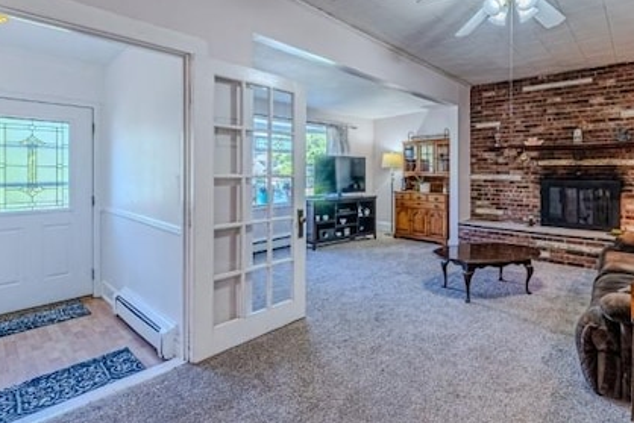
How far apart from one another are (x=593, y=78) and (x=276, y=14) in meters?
4.31

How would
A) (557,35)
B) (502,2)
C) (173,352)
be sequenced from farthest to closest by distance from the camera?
(557,35) > (173,352) > (502,2)

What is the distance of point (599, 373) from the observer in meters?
2.04

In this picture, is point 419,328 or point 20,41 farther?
point 20,41

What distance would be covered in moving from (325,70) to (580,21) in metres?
2.71

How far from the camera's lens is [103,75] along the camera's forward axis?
4.34 metres

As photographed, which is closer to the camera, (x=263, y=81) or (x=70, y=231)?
(x=263, y=81)

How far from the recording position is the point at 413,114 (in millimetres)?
7307

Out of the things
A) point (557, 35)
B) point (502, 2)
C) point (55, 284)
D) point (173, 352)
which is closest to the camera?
point (502, 2)

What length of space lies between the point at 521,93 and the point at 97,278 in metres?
5.81

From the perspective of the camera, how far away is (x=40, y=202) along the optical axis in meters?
4.24

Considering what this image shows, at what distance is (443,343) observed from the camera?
2768 mm

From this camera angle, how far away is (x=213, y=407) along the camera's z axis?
7.38 feet

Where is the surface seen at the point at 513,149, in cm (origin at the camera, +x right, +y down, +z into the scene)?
(296, -93, 543)

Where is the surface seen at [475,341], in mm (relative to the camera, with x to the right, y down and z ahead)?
(1146, 917, 2756)

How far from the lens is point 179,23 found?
2.42 m

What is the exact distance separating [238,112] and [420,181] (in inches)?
198

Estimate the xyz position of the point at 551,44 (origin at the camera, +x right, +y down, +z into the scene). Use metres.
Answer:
(2.54, -1.80, 3.75)

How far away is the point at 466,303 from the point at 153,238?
268 cm

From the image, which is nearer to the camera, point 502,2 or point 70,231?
point 502,2

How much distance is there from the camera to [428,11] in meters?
3.05

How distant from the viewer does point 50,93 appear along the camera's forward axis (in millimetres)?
4116

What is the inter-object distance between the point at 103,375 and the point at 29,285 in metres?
1.86
